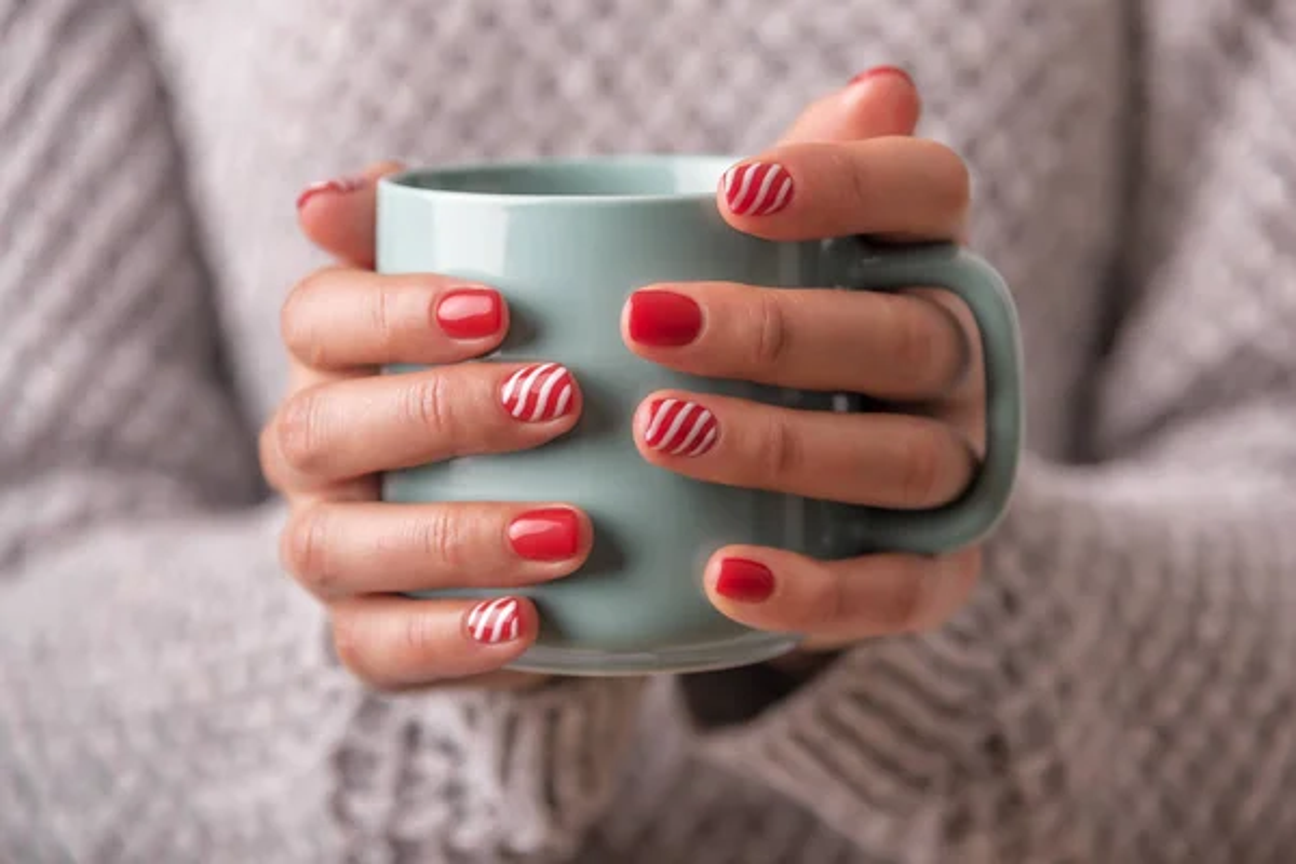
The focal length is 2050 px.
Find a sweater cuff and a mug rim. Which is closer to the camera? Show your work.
Sweater cuff: at (895, 720), depth: about 48.1 cm
Mug rim: at (560, 163), depth: about 42.1 cm
Depths: 42.1 < 48.1
Answer: mug rim
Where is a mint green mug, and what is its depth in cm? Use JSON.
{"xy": [599, 463], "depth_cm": 35.6}
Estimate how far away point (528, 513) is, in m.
0.354
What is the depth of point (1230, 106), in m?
0.580
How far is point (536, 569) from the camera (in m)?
0.359
